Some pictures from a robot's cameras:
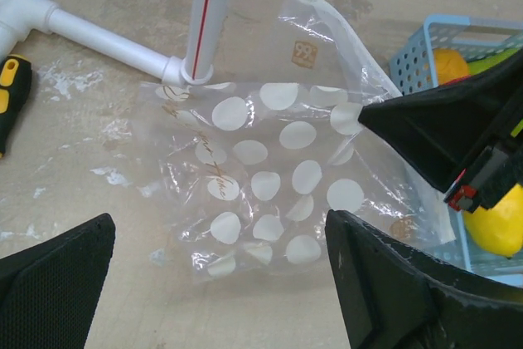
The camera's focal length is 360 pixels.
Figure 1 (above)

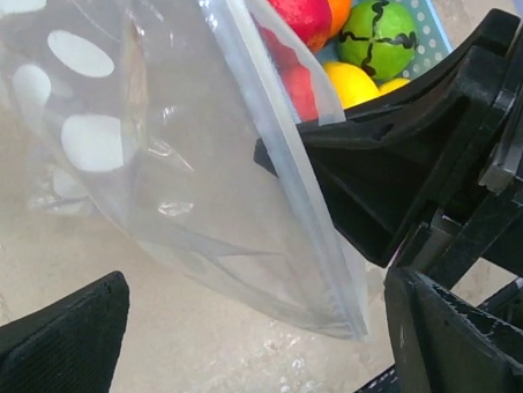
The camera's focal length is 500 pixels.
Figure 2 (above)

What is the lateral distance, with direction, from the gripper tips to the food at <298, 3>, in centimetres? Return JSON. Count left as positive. {"left_cm": -1.5}
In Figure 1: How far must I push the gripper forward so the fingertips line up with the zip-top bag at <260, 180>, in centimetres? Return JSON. {"result_cm": 12.3}
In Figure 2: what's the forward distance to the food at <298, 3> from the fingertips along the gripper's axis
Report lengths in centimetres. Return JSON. {"result_cm": 29.3}
